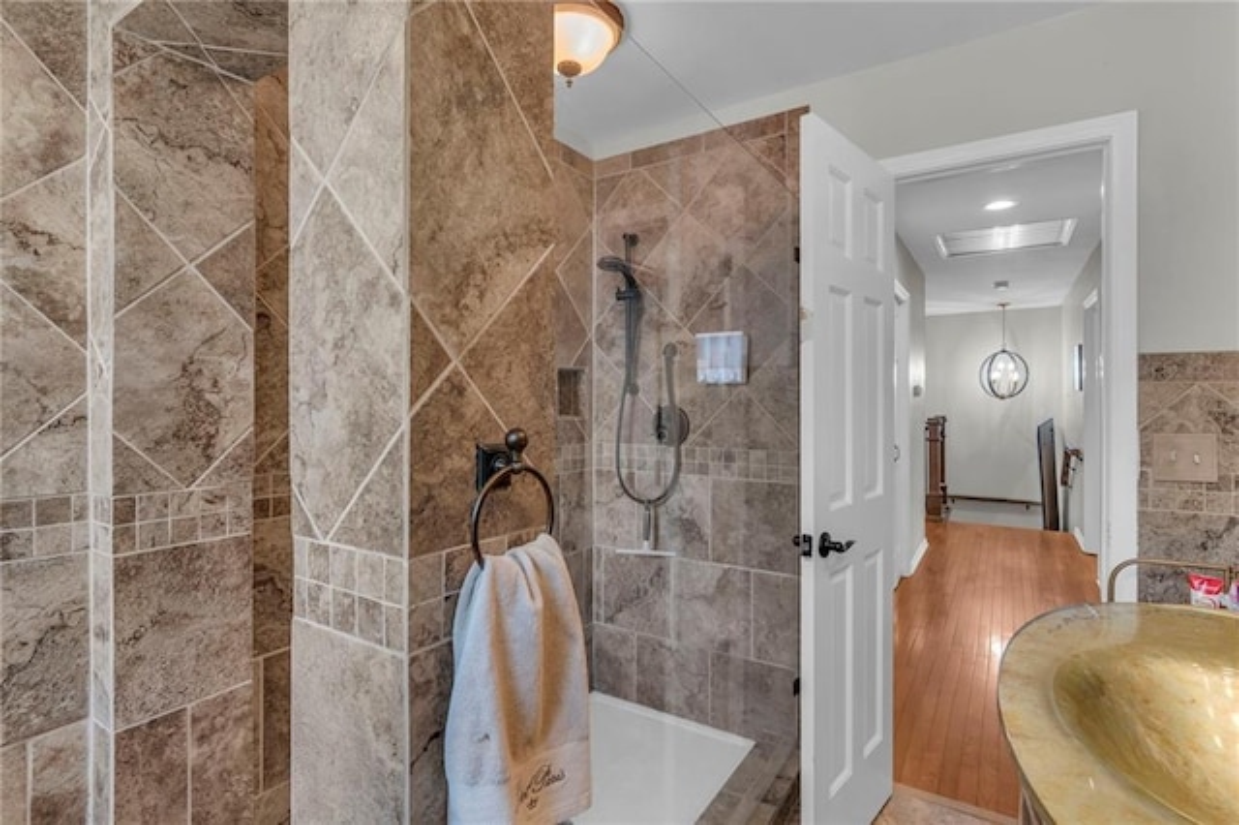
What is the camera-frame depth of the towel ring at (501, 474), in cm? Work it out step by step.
Opposite edges: (481, 445), (481, 566)
Actual size across the view ≈ 16.6 cm
Size in the image = 566 - 445 = 121 px
Focal length ≈ 620 px
Distance from the camera = focal length × actual size / size in the image = 620 × 16.6 / 121 = 85.1 cm
